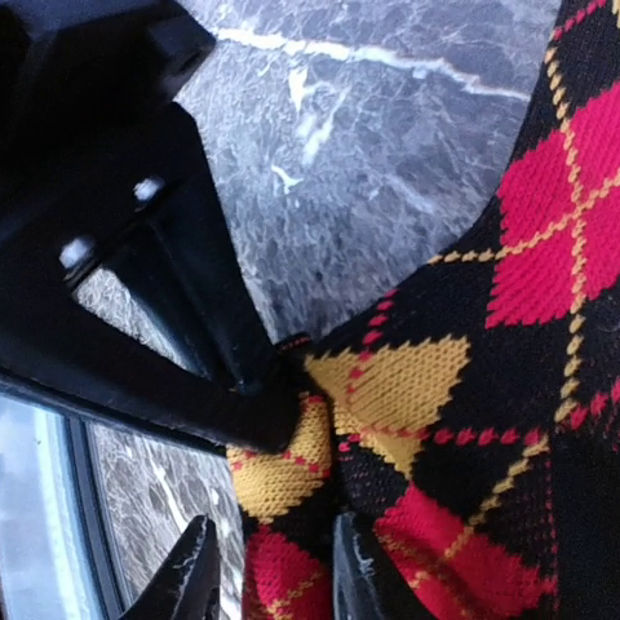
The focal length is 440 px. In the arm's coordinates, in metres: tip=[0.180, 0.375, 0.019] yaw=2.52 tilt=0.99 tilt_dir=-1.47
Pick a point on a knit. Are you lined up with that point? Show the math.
Knit: at (504, 413)
Where the gripper would land if lowered straight down: (277, 535)
Gap right in the image ≈ 0.050 m
Gap up in the image ≈ 0.027 m
Image right, in the arm's axes = (cos(yaw), sin(yaw)) = (cos(2.52), sin(2.52)) = (-0.813, 0.582)
Image up, in the arm's axes = (-sin(yaw), cos(yaw)) = (-0.582, -0.813)
Move = gap right * image right + gap up * image up = 0.050 * (-0.813, 0.582) + 0.027 * (-0.582, -0.813) = (-0.056, 0.007) m
Target = tip + move = (0.180, 0.375) + (-0.056, 0.007) = (0.124, 0.382) m
Length of the move = sqrt((-0.056)^2 + 0.007^2) = 0.056 m
Lined up (within 0.02 m)? 0.056 >= 0.02, so no
